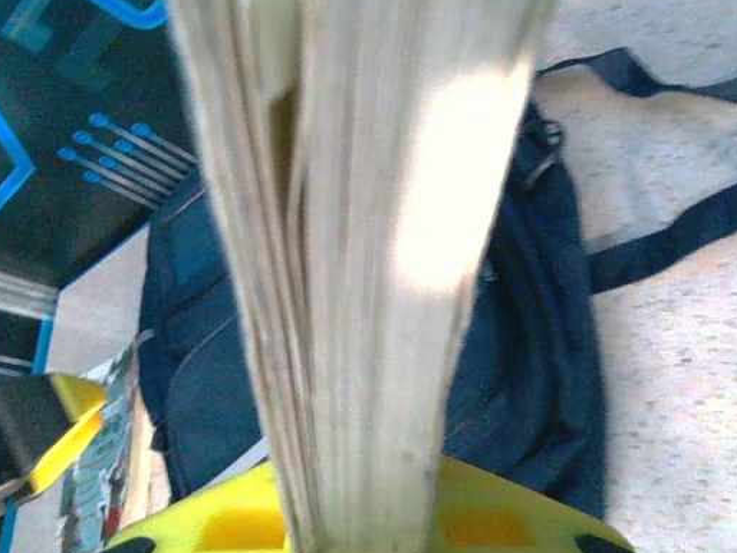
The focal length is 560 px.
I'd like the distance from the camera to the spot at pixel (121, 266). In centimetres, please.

~73.7 cm

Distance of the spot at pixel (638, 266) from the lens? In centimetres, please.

~29.7 cm

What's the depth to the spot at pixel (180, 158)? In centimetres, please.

~65.3 cm

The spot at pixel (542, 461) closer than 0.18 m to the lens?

no

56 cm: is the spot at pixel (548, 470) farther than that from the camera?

no

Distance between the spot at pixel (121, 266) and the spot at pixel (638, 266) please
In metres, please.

~0.644 m

